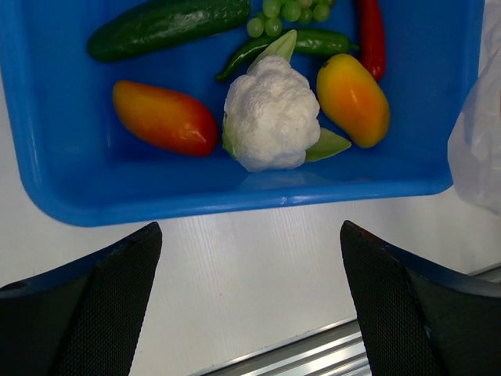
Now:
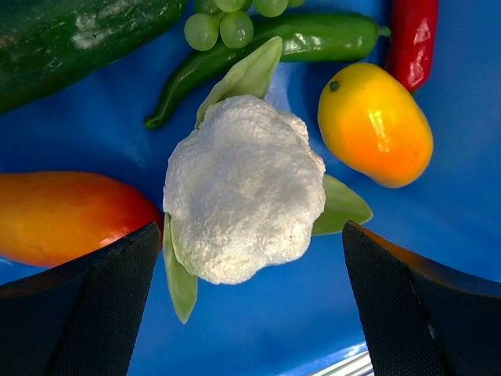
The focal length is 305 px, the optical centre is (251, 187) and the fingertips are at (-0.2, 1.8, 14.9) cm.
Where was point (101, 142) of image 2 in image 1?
[189, 84]
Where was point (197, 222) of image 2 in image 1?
[243, 111]
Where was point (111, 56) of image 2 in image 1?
[210, 30]
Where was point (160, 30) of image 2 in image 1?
[236, 22]
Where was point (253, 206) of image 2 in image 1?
[276, 101]
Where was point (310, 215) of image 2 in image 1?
[309, 115]
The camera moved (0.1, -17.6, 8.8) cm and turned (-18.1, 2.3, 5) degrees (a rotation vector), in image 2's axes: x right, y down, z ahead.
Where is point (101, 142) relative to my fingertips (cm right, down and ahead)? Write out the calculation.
Match in image 1: (189, 84)
Lens distortion: small
Corrected for the turn = (189, 84) rotated by (18.1, -2.3, -5) degrees = (148, -35)
Parallax in y = -35 - 142 = -177 px
Pixels from centre = -35 - 187 = -222 px
Depth = (focal length × move down - pixels from centre × move ahead) / parallax = (305 × (-17.6) - (-222) × 8.8) / (-177) = (-5368 - (-1953.6)) / (-177) = -3414.4 / (-177) = 19.3 cm
Right of the camera = (x - centre x) × depth / focal length = (101 - 251) × 19.3 / 305 = -9.5 cm
Down from the camera = (y - centre y) × depth / focal length = (142 - 187) × 19.3 / 305 = -2.8 cm
From the fingertips = (right, down, depth) - fingertips = (-9.5, -2.8, 19.3) - (-0.2, 1.8, 14.9) = (-9.3, -4.6, 4.4) cm
Would the fingertips close on that exact spot? no
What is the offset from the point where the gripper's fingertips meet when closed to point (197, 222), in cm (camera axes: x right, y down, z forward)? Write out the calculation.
Match in image 1: (243, 111)
Lens distortion: small
Corrected for the turn = (243, 111) rotated by (18.1, -2.3, -5) degrees = (216, -3)
Parallax in y = -3 - 222 = -225 px
Pixels from centre = -3 - 187 = -190 px
Depth = (focal length × move down - pixels from centre × move ahead) / parallax = (305 × (-17.6) - (-190) × 8.8) / (-225) = (-5368 - (-1672)) / (-225) = -3696 / (-225) = 16.4 cm
Right of the camera = (x - centre x) × depth / focal length = (197 - 251) × 16.4 / 305 = -2.9 cm
Down from the camera = (y - centre y) × depth / focal length = (222 - 187) × 16.4 / 305 = 1.9 cm
From the fingertips = (right, down, depth) - fingertips = (-2.9, 1.9, 16.4) - (-0.2, 1.8, 14.9) = (-2.7, 0.1, 1.5) cm
Would the fingertips close on that exact spot? maybe
